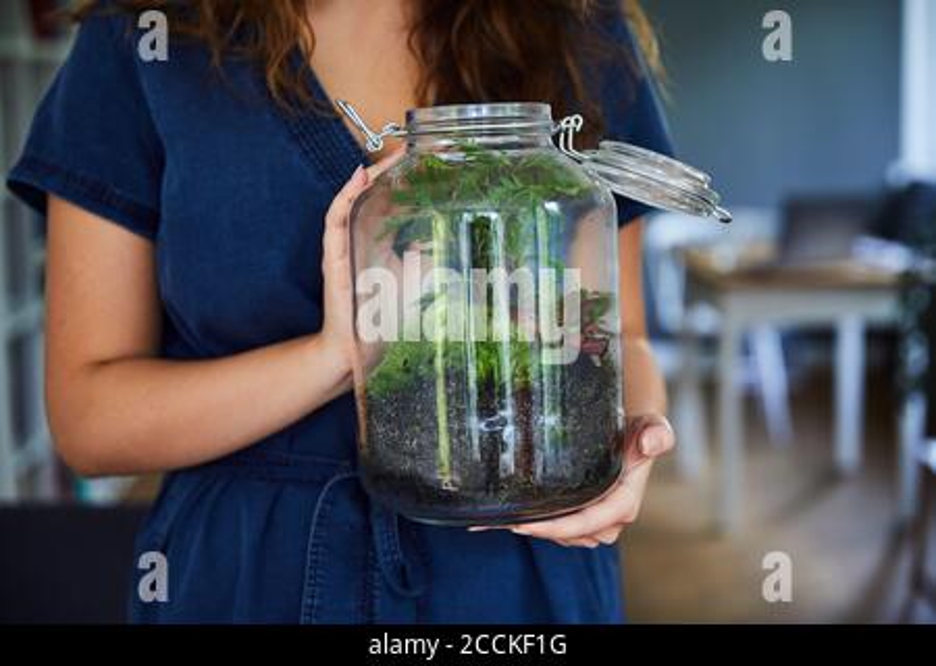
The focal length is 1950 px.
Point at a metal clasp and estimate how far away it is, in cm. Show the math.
Position in the image: (367, 130)
Opposite edges: (335, 103), (404, 136)
Span in the image = √((404 − 335)² + (136 − 103)²) = 76 px
Actual span ≈ 5.3 cm
Distance = focal length × actual span / span in the image = 1950 × 5.3 / 76 = 136.0 cm
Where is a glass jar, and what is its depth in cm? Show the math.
Position in the image: (494, 311)
Opposite edges: (464, 523), (523, 107)
Span in the image = √((523 − 464)² + (523 − 107)²) = 420 px
Actual span ≈ 28.3 cm
Distance = focal length × actual span / span in the image = 1950 × 28.3 / 420 = 131.4 cm
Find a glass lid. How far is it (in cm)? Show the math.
Position in the image: (645, 175)
Opposite edges: (560, 138), (731, 215)
Span in the image = √((731 − 560)² + (215 − 138)²) = 188 px
Actual span ≈ 12.8 cm
Distance = focal length × actual span / span in the image = 1950 × 12.8 / 188 = 132.8 cm
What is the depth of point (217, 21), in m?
1.52
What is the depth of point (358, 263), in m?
1.36
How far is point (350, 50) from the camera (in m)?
1.52
